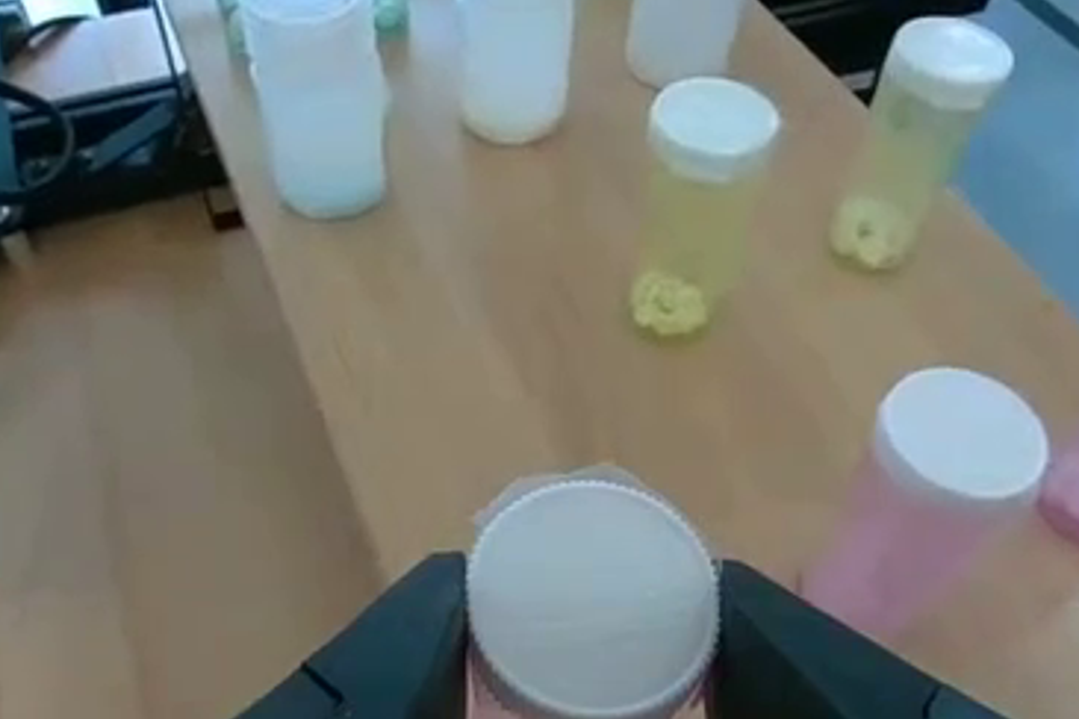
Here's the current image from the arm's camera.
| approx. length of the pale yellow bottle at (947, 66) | 2.5 in. |
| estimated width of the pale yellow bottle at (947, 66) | 0.9 in. |
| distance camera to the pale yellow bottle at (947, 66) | 8.5 in. |
